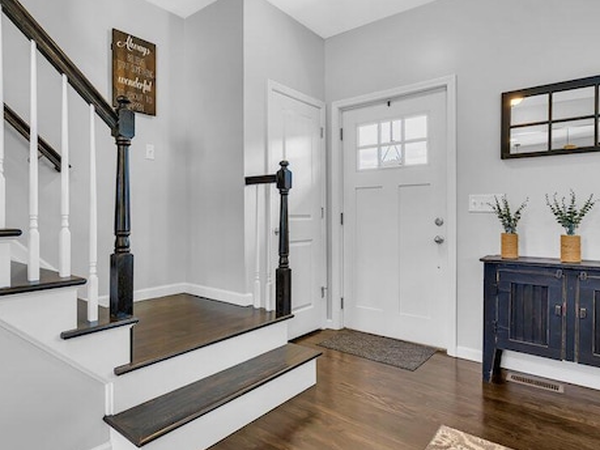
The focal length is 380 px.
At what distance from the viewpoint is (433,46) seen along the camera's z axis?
3.19 metres

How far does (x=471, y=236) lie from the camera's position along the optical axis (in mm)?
3081

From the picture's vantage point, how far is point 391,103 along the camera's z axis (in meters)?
3.44

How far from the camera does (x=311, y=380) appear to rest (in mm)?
2498

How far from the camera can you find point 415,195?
334 cm

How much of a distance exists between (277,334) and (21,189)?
1.89 m

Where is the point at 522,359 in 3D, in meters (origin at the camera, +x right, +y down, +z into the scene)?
(1.52, 0.92, 2.89)

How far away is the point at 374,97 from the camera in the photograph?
11.3 ft

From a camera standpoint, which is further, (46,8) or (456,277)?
(456,277)

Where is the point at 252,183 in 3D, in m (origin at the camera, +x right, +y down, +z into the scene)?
(-0.36, -0.31, 2.83)

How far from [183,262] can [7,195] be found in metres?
1.43

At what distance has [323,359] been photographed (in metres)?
2.98

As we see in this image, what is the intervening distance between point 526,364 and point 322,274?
1642mm

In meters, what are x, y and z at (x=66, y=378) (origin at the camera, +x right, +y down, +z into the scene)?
(-0.96, 0.62, 1.49)

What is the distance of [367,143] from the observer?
3.58 metres

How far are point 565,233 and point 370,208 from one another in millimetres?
1393

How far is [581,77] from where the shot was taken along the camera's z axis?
106 inches

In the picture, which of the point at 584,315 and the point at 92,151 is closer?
the point at 92,151

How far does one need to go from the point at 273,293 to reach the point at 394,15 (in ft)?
8.41

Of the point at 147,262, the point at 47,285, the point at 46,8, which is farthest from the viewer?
the point at 147,262

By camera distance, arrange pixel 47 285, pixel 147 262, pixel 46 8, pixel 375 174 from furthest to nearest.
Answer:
pixel 375 174
pixel 147 262
pixel 46 8
pixel 47 285

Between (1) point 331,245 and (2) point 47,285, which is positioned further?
(1) point 331,245

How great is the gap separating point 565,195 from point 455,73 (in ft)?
3.87
